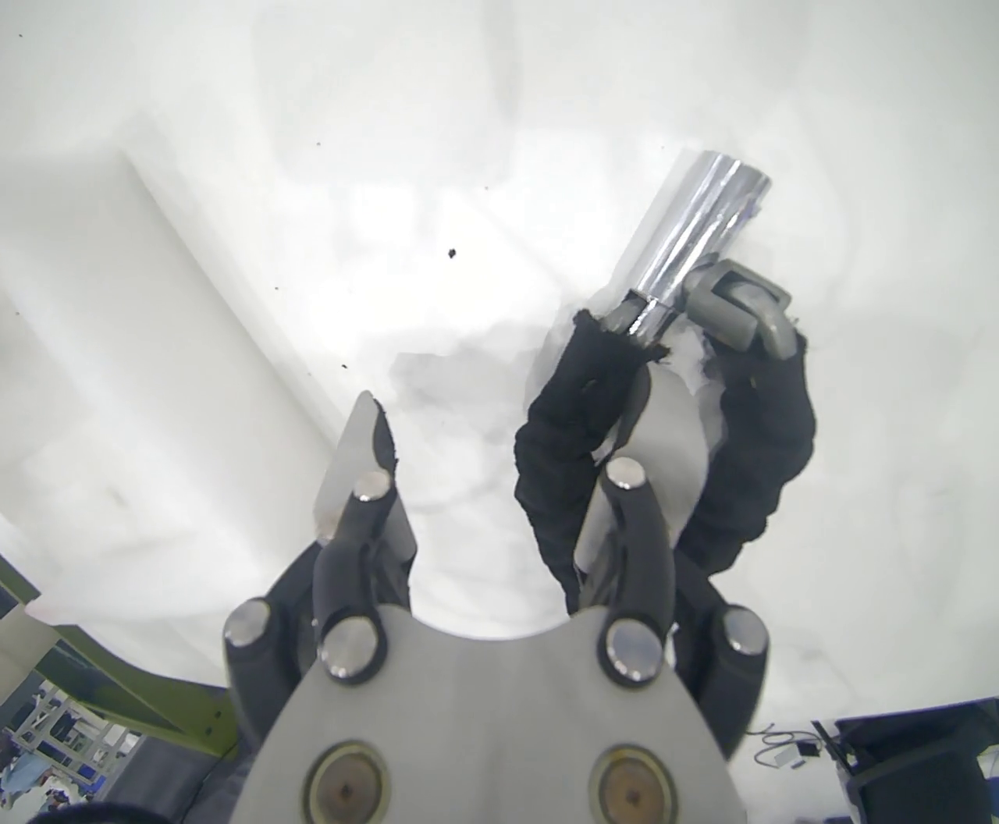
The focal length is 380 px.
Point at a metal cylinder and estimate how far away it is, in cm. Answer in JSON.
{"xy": [719, 193], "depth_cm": 8.7}
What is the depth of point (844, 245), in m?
0.10
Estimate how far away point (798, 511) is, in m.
0.14
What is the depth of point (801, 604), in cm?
17.3
